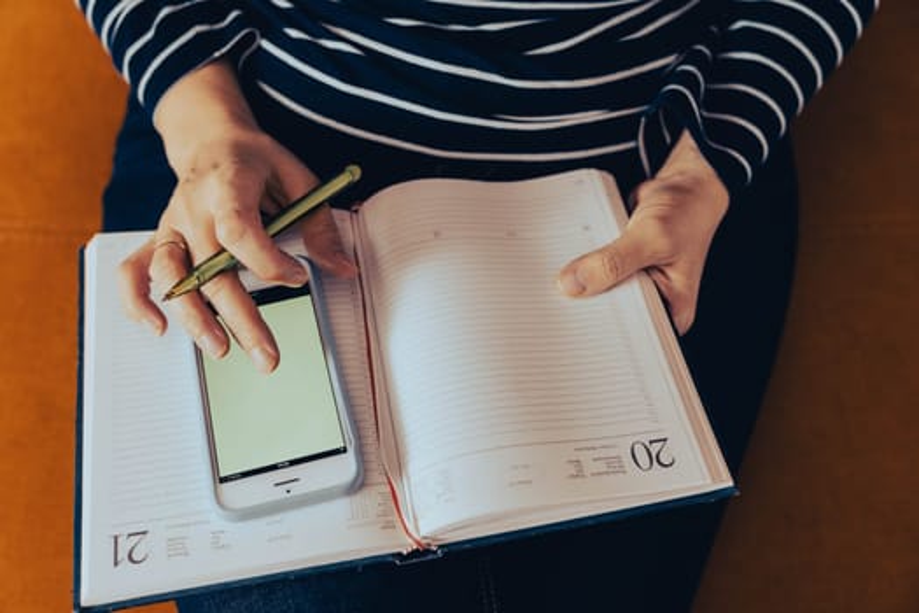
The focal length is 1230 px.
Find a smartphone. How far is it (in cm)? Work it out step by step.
Location: (280, 414)
Edge pixels: (270, 510), (310, 270)
Span in the image = sqrt((310 - 270)^2 + (510 - 270)^2) = 243 px
Real span ≈ 13.0 cm
Distance = focal length * real span / span in the image = 1230 * 13.0 / 243 = 65.8 cm
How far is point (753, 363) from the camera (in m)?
0.772
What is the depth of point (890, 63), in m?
0.949
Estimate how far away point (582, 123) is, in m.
0.764
